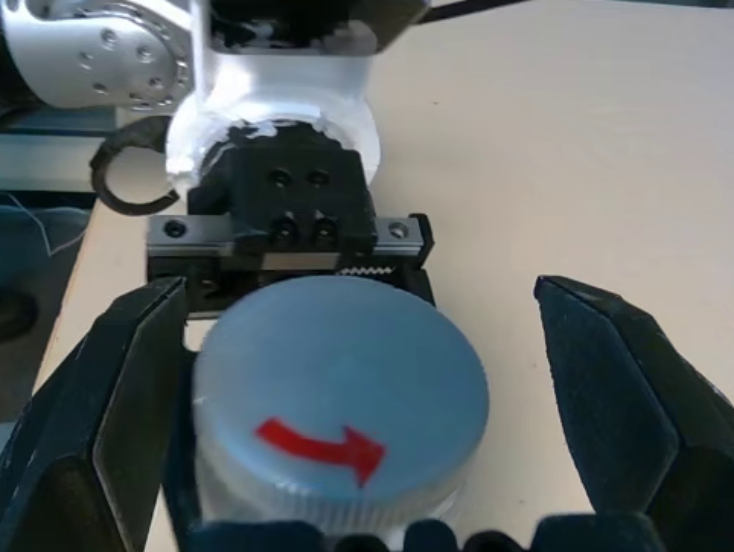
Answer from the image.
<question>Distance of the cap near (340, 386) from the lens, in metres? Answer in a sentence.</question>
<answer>The cap near (340, 386) lies at roughly 0.102 metres from the camera.</answer>
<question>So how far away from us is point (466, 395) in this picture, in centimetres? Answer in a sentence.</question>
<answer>Looking through the camera, point (466, 395) is about 10.5 centimetres away.</answer>
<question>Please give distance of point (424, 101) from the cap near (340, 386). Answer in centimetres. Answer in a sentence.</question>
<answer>The 3D distance between point (424, 101) and the cap near (340, 386) comes to 40.9 centimetres.</answer>
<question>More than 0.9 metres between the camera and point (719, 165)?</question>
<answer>Nope.</answer>
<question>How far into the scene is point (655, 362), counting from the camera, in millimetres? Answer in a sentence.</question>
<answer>Relative to the camera, point (655, 362) sits at a depth of 92 millimetres.</answer>
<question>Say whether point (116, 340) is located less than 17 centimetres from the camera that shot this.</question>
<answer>Yep.</answer>
